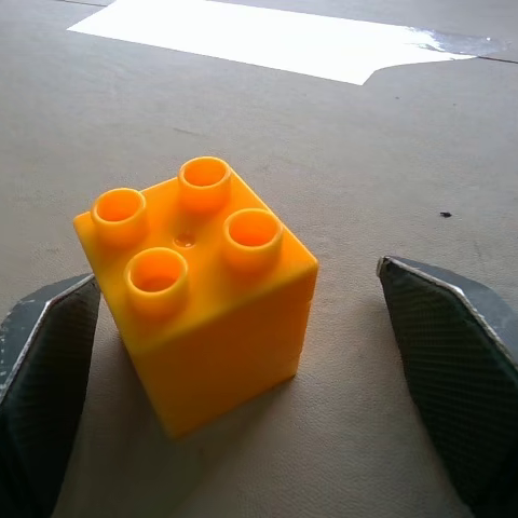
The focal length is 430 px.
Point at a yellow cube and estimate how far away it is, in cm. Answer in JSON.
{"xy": [198, 297], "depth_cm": 7.0}
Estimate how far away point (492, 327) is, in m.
0.064
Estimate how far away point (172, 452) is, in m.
0.086
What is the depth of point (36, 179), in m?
0.150
